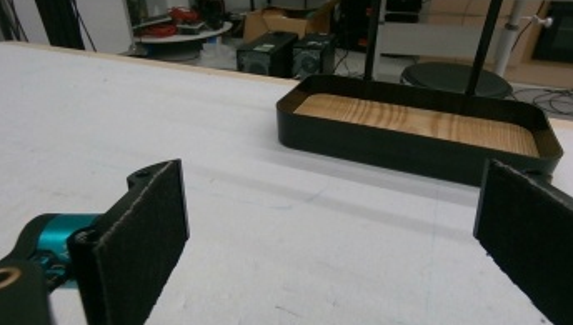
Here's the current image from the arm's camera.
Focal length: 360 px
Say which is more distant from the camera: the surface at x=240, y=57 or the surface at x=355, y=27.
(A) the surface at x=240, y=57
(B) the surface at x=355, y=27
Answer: B
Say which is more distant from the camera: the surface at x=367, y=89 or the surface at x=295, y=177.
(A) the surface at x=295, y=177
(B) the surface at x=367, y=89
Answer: B
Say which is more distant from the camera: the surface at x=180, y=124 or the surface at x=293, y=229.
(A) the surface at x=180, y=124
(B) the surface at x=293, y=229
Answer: A
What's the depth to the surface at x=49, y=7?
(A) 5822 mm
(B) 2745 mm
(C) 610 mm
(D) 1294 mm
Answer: D
